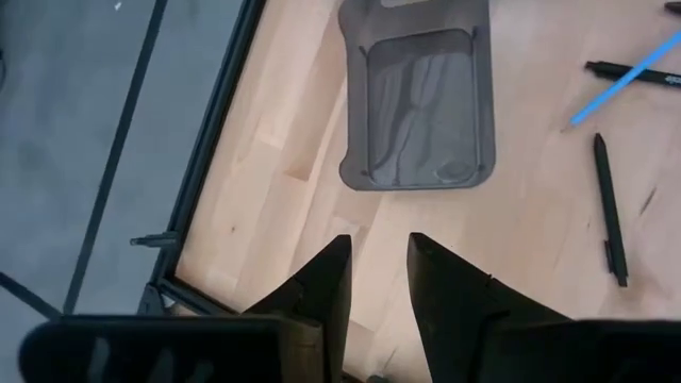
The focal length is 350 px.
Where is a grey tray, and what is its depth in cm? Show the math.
Position in the image: (417, 44)
Opposite edges: (348, 95), (492, 93)
Apparent size = √((492 - 348)² + (95 - 93)²) = 144 px
True size ≈ 15.3 cm
Distance from the camera = focal length × true size / apparent size = 350 × 15.3 / 144 = 37.2 cm
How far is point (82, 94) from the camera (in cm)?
185.5
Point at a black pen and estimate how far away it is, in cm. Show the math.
Position in the image: (615, 259)
Opposite edges: (595, 137), (620, 287)
Apparent size = √((620 - 595)² + (287 - 137)²) = 152 px
True size ≈ 14.3 cm
Distance from the camera = focal length × true size / apparent size = 350 × 14.3 / 152 = 32.9 cm
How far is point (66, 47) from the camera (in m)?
1.92
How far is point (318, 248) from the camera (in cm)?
42.1
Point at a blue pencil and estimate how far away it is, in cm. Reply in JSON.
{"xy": [663, 51], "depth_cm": 31.8}
